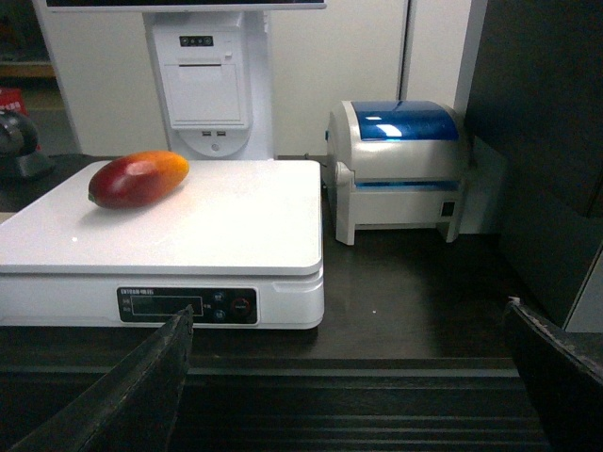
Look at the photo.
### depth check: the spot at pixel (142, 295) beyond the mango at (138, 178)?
Nope

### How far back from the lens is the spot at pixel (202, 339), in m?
About 0.381 meters

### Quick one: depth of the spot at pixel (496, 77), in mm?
About 422 millimeters

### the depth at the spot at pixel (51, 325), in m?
About 0.375 meters

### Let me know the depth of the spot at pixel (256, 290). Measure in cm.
About 35.2 centimeters

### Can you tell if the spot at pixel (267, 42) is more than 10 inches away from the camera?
Yep

